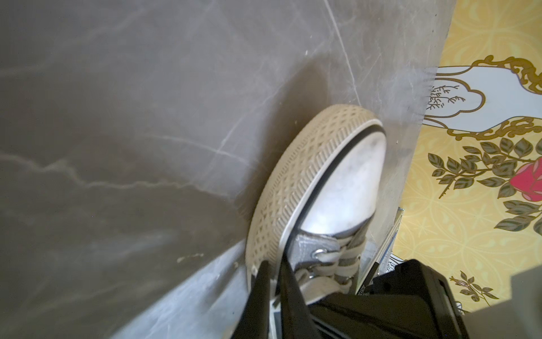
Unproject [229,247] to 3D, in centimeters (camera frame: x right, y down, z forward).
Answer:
(-2.3, 4.1, 10.0)

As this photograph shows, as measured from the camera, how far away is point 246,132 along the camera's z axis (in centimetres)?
8.8

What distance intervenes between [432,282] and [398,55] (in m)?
0.200

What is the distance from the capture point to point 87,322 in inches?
2.47

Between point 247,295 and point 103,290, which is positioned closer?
point 103,290

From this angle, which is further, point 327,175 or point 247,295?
point 247,295

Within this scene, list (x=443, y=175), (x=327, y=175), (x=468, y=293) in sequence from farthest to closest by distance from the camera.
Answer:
(x=468, y=293) → (x=443, y=175) → (x=327, y=175)

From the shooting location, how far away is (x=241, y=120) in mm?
84

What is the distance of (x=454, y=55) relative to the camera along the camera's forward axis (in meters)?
0.408

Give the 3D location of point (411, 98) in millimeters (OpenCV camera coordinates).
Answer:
(212, -94, 289)

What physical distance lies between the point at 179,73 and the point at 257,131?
4.0 centimetres

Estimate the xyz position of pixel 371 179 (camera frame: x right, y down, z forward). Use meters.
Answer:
(0.052, 0.007, 0.099)

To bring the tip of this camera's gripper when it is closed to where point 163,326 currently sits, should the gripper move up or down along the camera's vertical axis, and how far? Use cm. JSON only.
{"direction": "down", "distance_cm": 1.7}

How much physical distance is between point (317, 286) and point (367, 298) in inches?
1.21

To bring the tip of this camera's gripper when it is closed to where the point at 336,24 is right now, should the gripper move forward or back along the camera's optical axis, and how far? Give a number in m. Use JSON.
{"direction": "forward", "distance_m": 0.018}

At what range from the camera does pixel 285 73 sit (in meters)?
0.096

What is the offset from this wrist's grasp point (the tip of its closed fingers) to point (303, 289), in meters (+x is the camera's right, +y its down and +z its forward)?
(0.017, 0.014, 0.010)

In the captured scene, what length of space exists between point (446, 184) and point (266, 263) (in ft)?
1.987

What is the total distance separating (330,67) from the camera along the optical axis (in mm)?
121

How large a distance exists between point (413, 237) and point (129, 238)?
2.460ft

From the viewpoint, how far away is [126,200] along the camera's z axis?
0.201 feet

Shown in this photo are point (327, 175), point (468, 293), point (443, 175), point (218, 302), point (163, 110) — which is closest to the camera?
point (163, 110)

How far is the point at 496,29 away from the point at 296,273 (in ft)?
1.870

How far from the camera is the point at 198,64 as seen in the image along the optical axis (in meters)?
0.066

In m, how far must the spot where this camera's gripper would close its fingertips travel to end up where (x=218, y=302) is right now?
0.038

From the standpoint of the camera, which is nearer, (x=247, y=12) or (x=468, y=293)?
(x=247, y=12)

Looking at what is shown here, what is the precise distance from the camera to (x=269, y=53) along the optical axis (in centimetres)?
8.6
